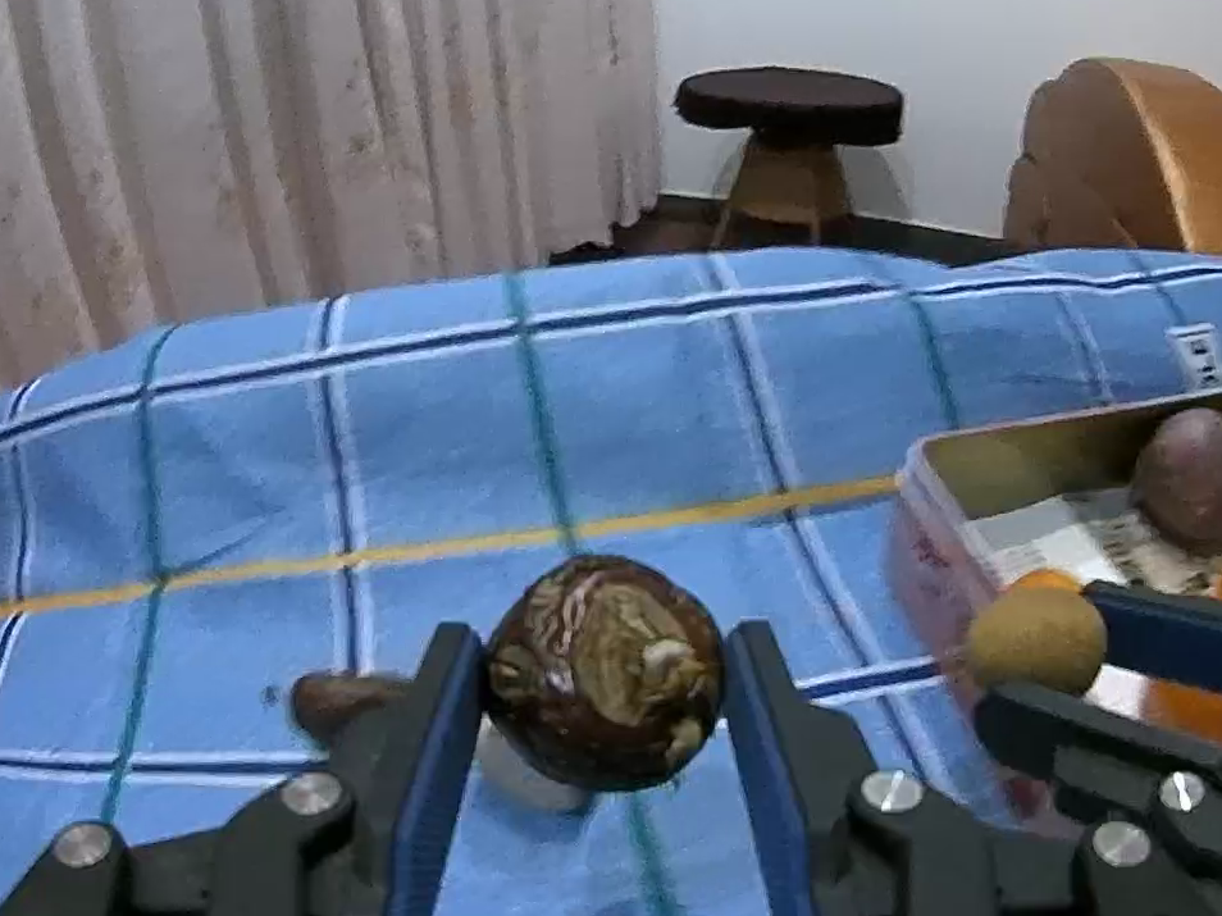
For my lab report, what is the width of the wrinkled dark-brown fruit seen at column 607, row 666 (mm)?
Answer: about 36mm
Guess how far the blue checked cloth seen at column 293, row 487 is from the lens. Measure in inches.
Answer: about 10.6in
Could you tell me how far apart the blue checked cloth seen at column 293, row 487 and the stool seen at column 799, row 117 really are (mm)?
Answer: about 1754mm
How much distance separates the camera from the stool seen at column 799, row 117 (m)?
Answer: about 1.716m
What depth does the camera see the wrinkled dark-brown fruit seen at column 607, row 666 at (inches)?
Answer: about 4.3in
